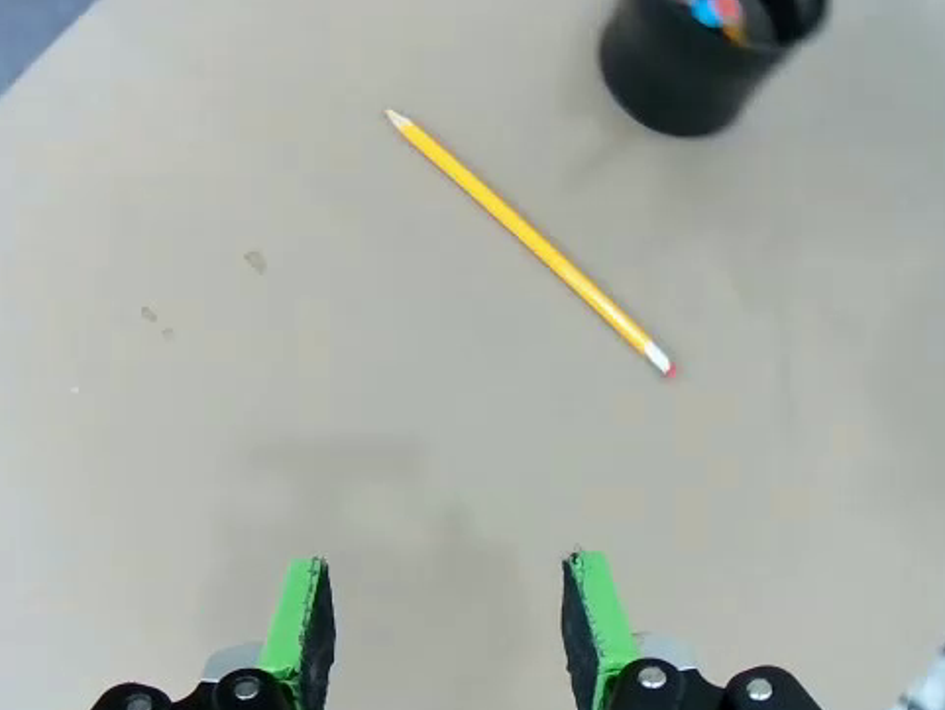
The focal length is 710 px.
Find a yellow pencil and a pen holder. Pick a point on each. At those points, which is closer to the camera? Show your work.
Yellow pencil: at (409, 128), depth ≈ 31.7 cm
Pen holder: at (674, 73), depth ≈ 26.0 cm
Comparison: 26.0 < 31.7
Closer: pen holder
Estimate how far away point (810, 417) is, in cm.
31.3
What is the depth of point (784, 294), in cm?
31.4
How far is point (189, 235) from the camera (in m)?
0.326
